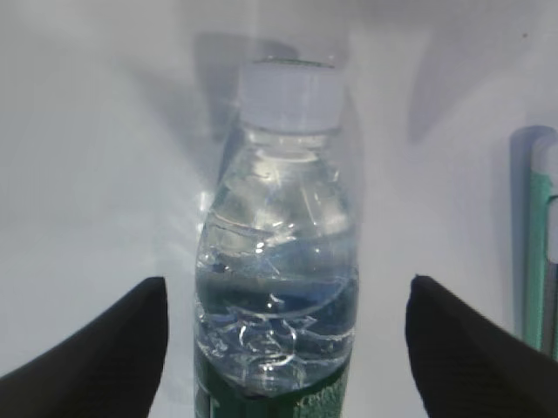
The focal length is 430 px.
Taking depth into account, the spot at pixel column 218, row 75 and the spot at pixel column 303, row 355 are 10.2 cm apart.
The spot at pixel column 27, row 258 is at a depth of 19.1 cm.
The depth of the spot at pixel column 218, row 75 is 15.7 cm.
